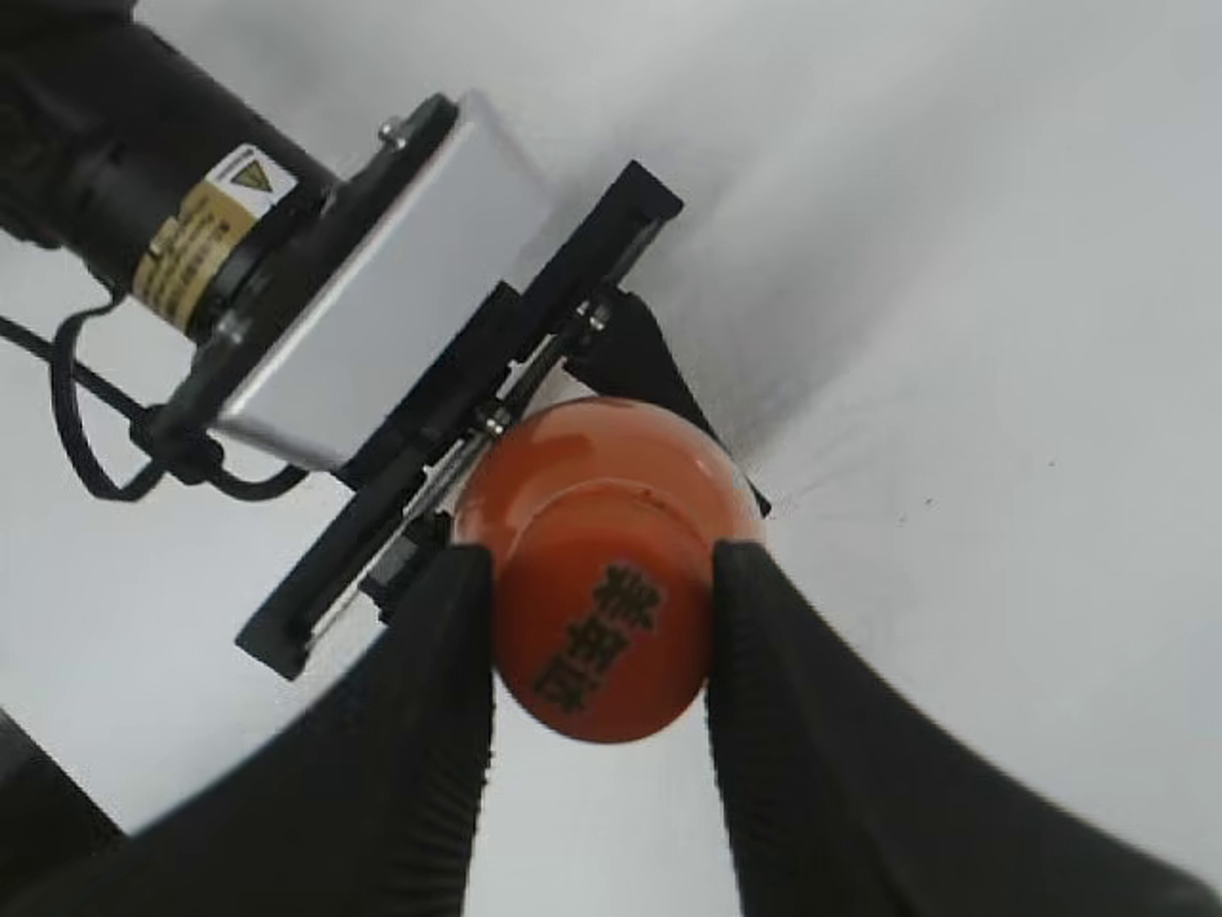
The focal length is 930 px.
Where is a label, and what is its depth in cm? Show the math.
Location: (239, 191)
Edges: (151, 306), (266, 156)
Size in pixels = sqrt((266 - 151)^2 + (306 - 156)^2) = 189 px
Real size ≈ 4.4 cm
Depth = focal length * real size / size in pixels = 930 * 4.4 / 189 = 21.7 cm
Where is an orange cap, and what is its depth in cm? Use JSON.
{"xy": [600, 507], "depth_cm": 11.8}
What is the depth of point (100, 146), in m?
0.205
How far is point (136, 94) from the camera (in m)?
0.209
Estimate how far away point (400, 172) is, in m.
0.157
